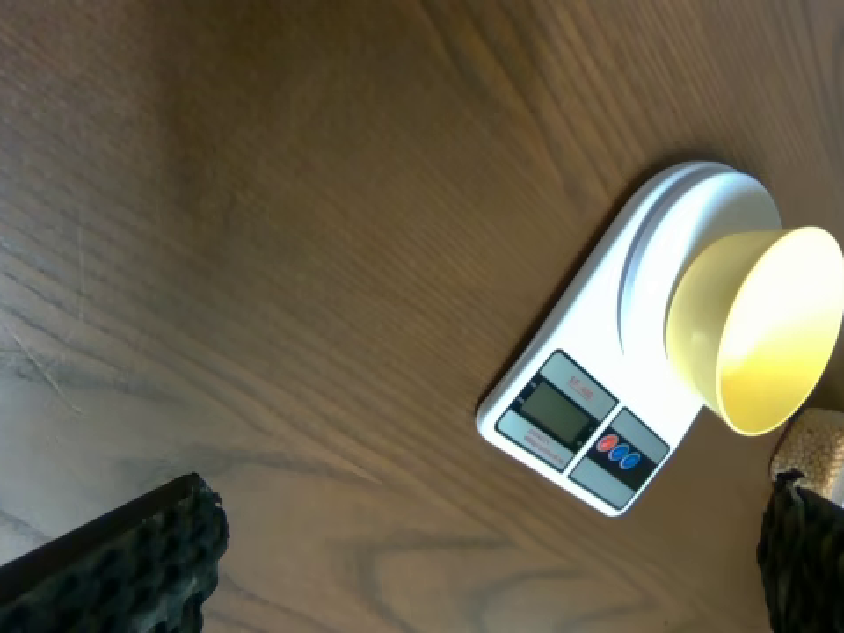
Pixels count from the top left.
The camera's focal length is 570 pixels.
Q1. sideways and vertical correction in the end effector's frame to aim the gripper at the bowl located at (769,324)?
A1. Right: 17.2 centimeters / down: 9.1 centimeters

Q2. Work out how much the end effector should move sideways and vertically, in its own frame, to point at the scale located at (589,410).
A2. Right: 5.4 centimeters / down: 12.3 centimeters

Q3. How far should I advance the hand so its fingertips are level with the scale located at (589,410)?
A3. 20.5 centimeters

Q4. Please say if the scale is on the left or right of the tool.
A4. Right

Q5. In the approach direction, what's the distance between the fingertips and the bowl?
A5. 25.2 centimeters

